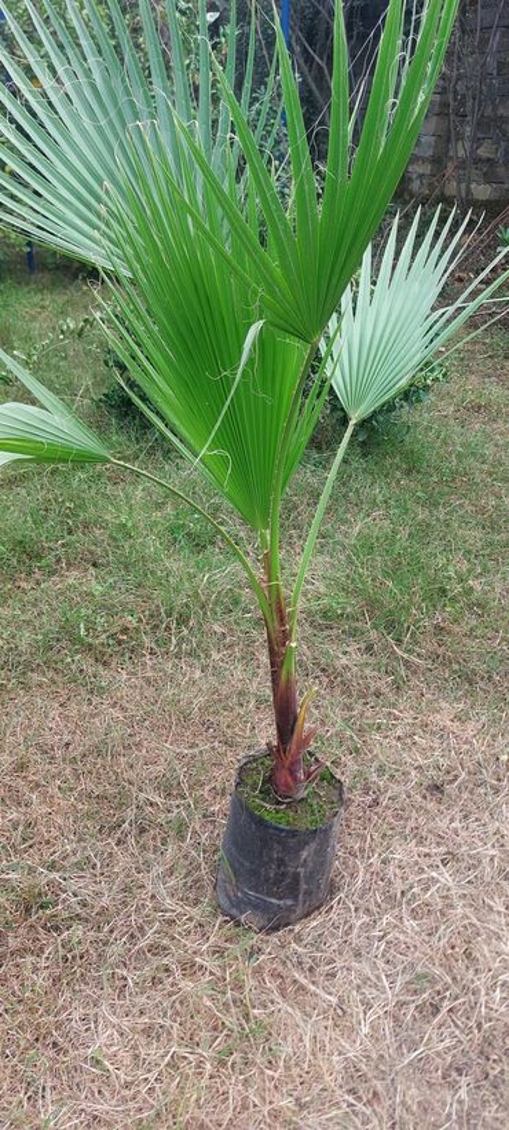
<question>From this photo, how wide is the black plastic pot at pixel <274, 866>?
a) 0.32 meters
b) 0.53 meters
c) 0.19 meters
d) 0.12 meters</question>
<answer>c</answer>
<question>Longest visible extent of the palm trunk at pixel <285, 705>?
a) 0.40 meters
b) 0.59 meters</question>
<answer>a</answer>
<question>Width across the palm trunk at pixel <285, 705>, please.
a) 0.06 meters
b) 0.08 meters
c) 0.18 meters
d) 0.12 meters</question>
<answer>a</answer>
